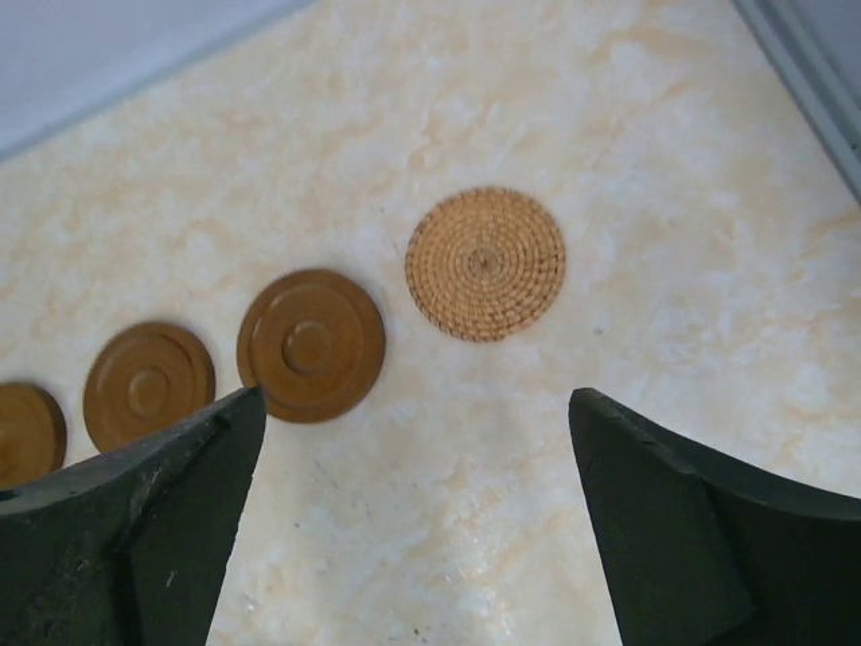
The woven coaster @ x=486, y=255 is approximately 106 mm in width.
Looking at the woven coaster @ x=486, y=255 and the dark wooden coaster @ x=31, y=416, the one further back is the dark wooden coaster.
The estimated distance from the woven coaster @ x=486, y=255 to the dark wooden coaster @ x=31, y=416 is 375 mm.
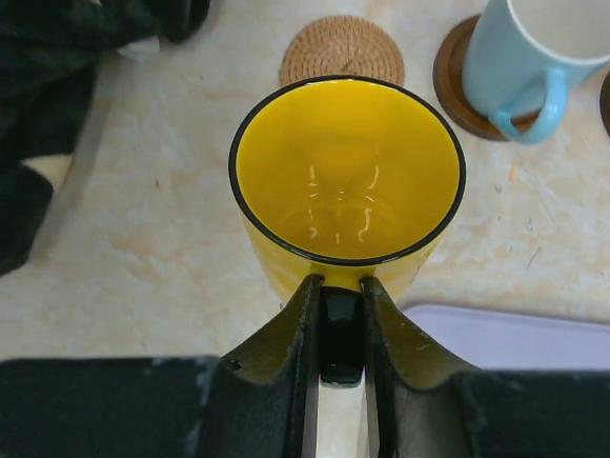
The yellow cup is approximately 85 mm in width.
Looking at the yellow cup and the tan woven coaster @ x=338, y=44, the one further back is the tan woven coaster.
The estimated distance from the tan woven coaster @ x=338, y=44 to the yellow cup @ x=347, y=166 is 176 mm.
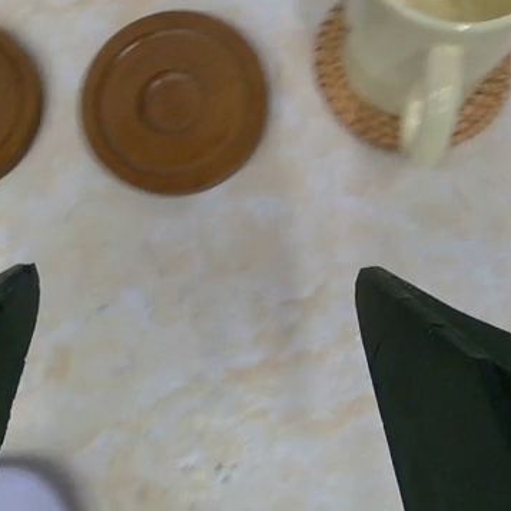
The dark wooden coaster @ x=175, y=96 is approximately 106 mm in width.
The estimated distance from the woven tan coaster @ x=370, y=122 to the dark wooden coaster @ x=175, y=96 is 109 mm.
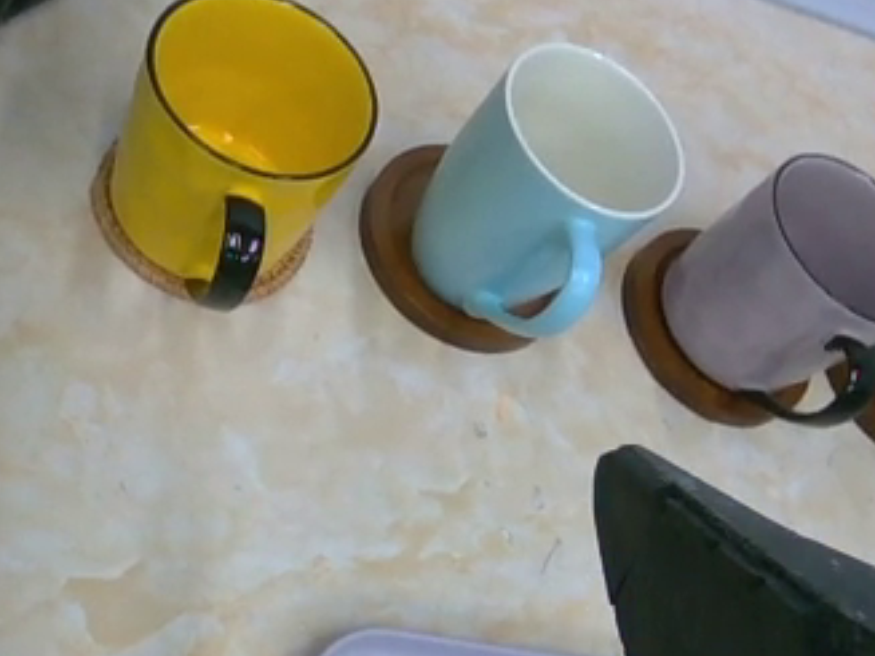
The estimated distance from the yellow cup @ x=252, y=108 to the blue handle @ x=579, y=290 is 157 mm.
